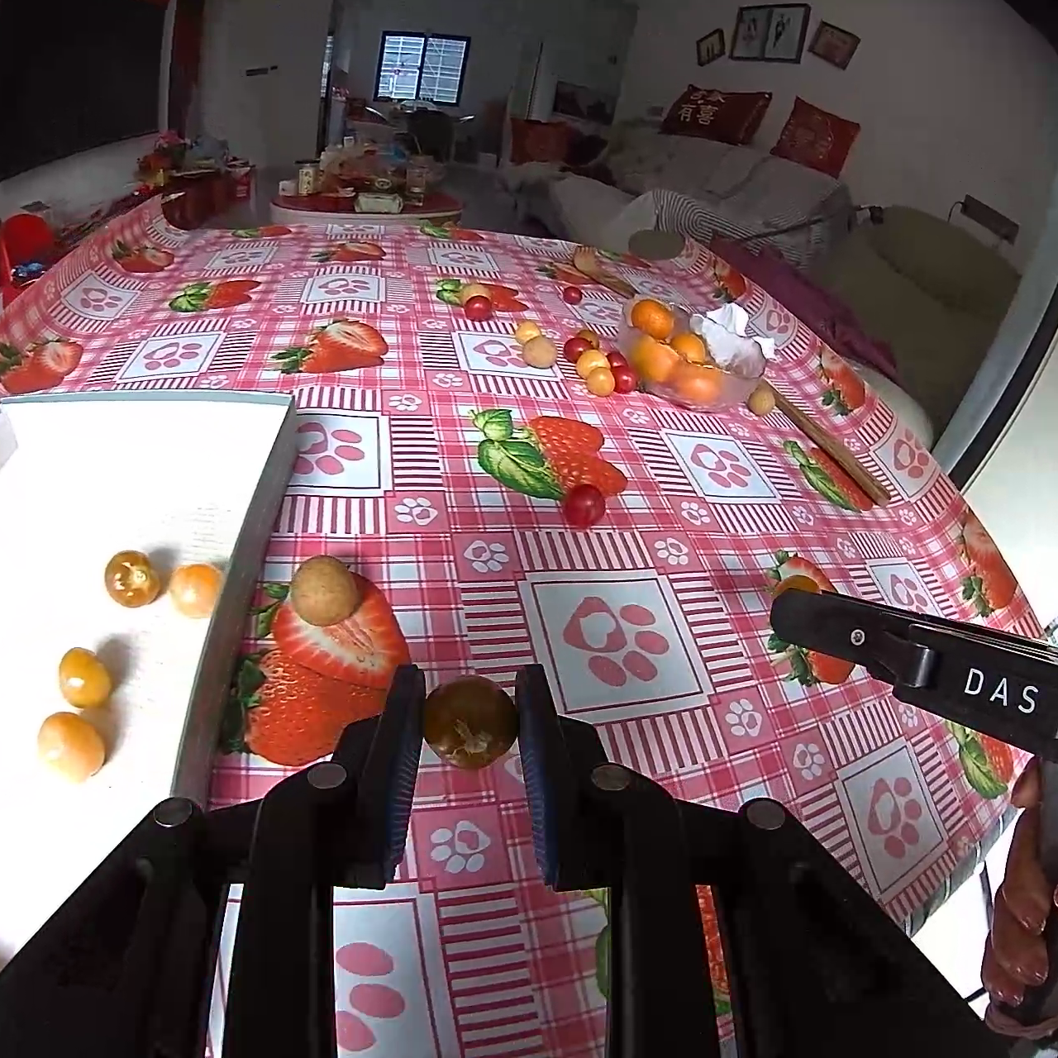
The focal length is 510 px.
- To make 'the small brown round fruit at (x=472, y=724) is ___ the camera than the red tomato at (x=582, y=507)' false, which would you put in the blank, farther from or closer to?
- Farther from.
- Pushed sideways the long way to the frame's border, which border does the white tray at (x=54, y=485) hit, left or right?
- Right.
- Would the white tray at (x=54, y=485) appear on the left or right if this photo were shown mirrored?
- Right.
